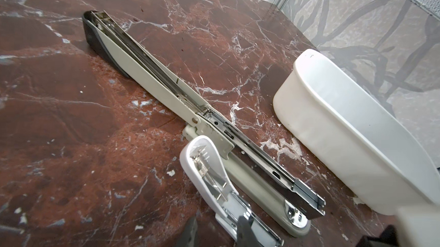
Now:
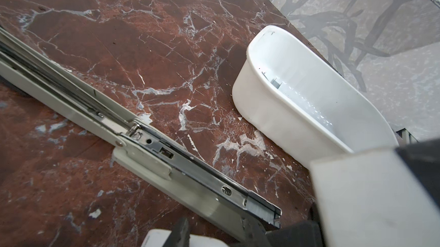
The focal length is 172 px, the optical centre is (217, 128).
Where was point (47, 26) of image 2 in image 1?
[138, 32]
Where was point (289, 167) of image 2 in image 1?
[324, 176]
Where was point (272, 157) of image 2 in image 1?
[308, 163]
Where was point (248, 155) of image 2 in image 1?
[287, 157]
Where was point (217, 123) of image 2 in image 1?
[260, 124]
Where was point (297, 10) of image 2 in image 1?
[328, 42]
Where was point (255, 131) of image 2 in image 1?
[292, 138]
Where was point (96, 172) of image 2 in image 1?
[171, 142]
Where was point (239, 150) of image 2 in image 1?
[279, 151]
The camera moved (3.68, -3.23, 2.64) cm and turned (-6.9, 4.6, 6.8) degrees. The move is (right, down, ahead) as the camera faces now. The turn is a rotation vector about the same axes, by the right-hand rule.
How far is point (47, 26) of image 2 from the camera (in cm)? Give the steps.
In image 1: (138, 32)
Lens distortion: small, but non-square pixels can throw off triangulation
Depth ≈ 17.0 cm
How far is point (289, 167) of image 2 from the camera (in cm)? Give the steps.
In image 1: (324, 176)
Lens distortion: small
Corrected for the turn = (324, 176) rotated by (6.9, -4.6, -6.8) degrees = (307, 141)
Disparity in y = 141 - 167 = -26 px
Pixels from centre = 141 - 128 = 13 px
Depth = (focal length * move down - pixels from centre * move ahead) / disparity = (172 * (-3.23) - 13 * 2.64) / (-26) = (-555.56 - 34.32) / (-26) = -589.88 / (-26) = 22.7 cm
